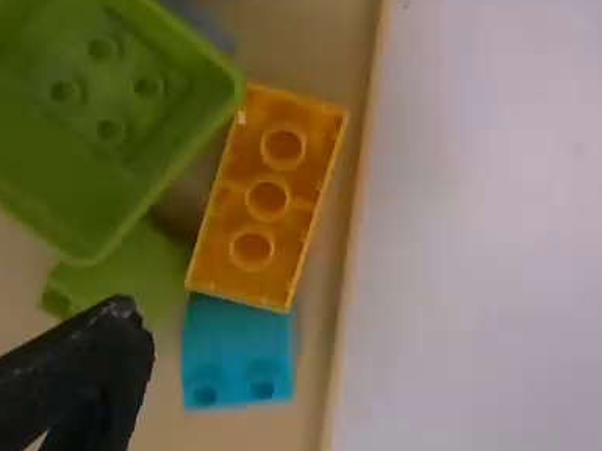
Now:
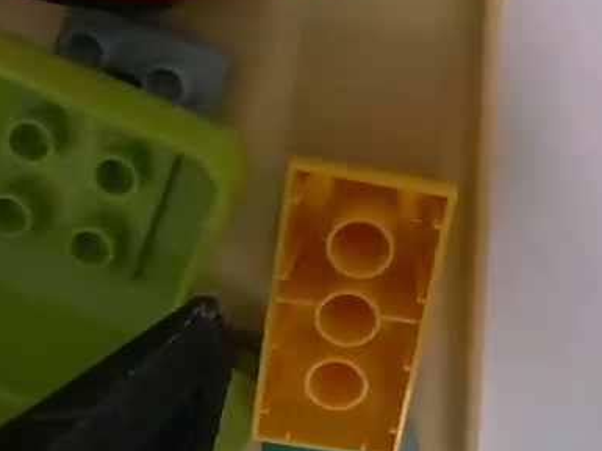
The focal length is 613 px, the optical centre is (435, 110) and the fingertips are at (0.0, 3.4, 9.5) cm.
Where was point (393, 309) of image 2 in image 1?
[298, 196]
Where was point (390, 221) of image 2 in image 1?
[304, 132]
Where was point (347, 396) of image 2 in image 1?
[258, 260]
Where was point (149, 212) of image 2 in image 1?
[154, 118]
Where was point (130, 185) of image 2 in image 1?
[154, 94]
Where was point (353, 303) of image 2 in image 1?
[272, 190]
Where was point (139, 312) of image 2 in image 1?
[125, 188]
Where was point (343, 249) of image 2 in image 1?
[271, 149]
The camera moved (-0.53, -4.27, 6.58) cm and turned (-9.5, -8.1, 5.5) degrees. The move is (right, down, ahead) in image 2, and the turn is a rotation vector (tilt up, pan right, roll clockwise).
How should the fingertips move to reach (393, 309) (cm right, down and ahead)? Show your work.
In image 1: (298, 196)
Lens distortion: small
Corrected for the turn = (298, 196) rotated by (9.5, 8.1, -5.5) degrees = (392, 101)
Shift in y = 101 - 309 = -208 px
Pixels from centre = 101 - 110 = -9 px
Depth = (focal length · move down - pixels from centre · move ahead) / shift = (613 · (-4.27) - (-9) · 6.58) / (-208) = (-2617.51 - (-59.22)) / (-208) = -2558.29 / (-208) = 12.3 cm
Right of the camera = (x - centre x) · depth / focal length = (393 - 435) · 12.3 / 613 = -0.8 cm
Down from the camera = (y - centre y) · depth / focal length = (309 - 110) · 12.3 / 613 = 4.0 cm
From the fingertips = (right, down, depth) - fingertips = (-0.8, 4.0, 12.3) - (0.0, 3.4, 9.5) = (-0.8, 0.6, 2.8) cm
Between the fingers? no
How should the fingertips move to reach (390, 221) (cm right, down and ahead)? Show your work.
In image 1: (304, 132)
Lens distortion: small
Corrected for the turn = (304, 132) rotated by (9.5, 8.1, -5.5) degrees = (390, 39)
Shift in y = 39 - 221 = -182 px
Pixels from centre = 39 - 110 = -71 px
Depth = (focal length · move down - pixels from centre · move ahead) / shift = (613 · (-4.27) - (-71) · 6.58) / (-182) = (-2617.51 - (-467.18)) / (-182) = -2150.33 / (-182) = 11.8 cm
Right of the camera = (x - centre x) · depth / focal length = (390 - 435) · 11.8 / 613 = -0.9 cm
Down from the camera = (y - centre y) · depth / focal length = (221 - 110) · 11.8 / 613 = 2.1 cm
From the fingertips = (right, down, depth) - fingertips = (-0.9, 2.1, 11.8) - (0.0, 3.4, 9.5) = (-0.9, -1.3, 2.3) cm
Between the fingers? no
